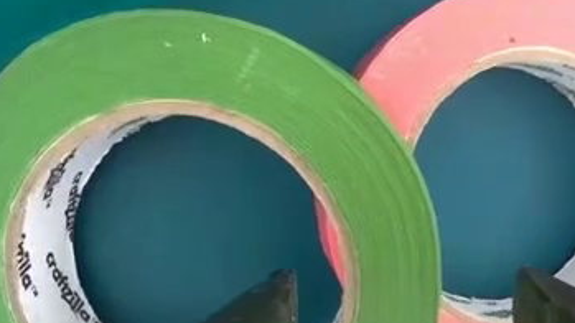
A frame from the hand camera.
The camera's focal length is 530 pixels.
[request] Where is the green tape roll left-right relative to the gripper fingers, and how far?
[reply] Left 5.6 cm
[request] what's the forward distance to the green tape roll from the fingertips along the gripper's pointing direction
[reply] 1.7 cm
